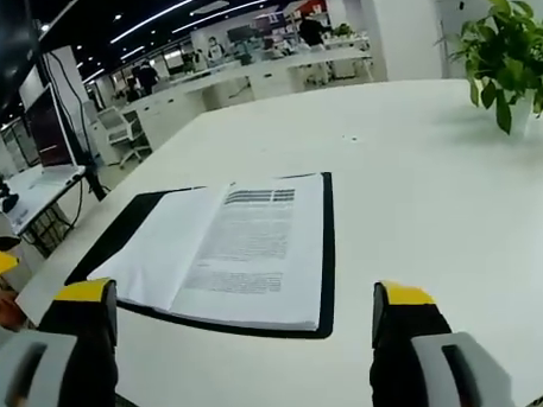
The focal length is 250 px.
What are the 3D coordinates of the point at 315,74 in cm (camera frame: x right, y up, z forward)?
(89.3, 240.5, 424.5)

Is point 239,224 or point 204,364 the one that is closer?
point 204,364

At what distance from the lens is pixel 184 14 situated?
14.597ft

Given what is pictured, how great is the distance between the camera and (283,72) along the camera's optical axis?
2.18 metres

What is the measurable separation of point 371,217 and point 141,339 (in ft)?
1.18

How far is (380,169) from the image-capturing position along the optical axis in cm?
44.7

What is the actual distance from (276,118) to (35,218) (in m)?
0.80

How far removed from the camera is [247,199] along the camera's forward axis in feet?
1.48

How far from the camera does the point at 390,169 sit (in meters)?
0.44

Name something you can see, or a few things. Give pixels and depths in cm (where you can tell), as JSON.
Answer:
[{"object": "potted plant", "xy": [513, 53]}, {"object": "folder", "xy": [326, 245], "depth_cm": 33.3}]

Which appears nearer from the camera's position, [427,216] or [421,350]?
[421,350]

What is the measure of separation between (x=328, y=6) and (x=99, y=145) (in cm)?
619.2

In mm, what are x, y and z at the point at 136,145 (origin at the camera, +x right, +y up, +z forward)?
(-1835, 772, 2994)

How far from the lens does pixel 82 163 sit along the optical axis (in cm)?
59.1

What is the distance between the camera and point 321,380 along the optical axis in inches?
7.64

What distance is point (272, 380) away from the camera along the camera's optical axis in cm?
20.4

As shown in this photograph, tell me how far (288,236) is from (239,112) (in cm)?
81.0

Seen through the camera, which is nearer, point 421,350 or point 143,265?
point 421,350
